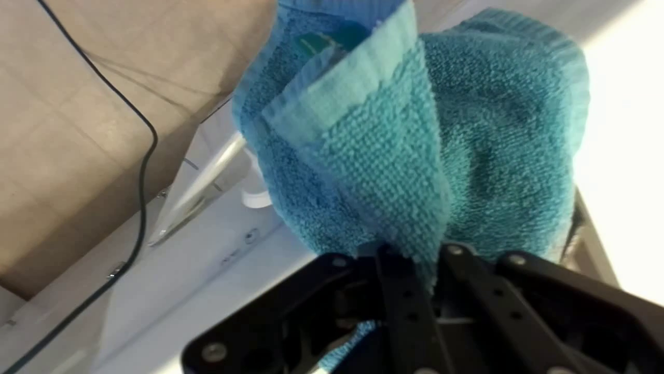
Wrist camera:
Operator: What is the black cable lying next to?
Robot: The black cable runs next to a white surface, over a tan tiled area.
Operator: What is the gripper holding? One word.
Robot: Towel
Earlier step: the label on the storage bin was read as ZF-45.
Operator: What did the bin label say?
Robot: ZF-45
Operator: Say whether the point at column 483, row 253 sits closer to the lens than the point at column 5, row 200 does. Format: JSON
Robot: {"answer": true}
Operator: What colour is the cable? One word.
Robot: Black
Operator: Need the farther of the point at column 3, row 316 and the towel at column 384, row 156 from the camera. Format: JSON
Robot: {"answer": "point at column 3, row 316"}
